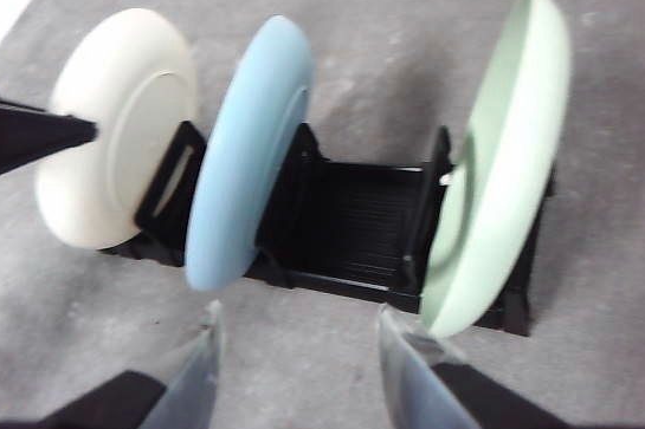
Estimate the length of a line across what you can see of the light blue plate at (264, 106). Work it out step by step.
True size ≈ 18.0 cm
Edge pixels: (199, 290), (294, 24)
Size in pixels = √((294 − 199)² + (290 − 24)²) = 282 px
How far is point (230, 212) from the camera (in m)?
0.301
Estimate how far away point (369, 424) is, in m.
0.360
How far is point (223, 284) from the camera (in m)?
0.354
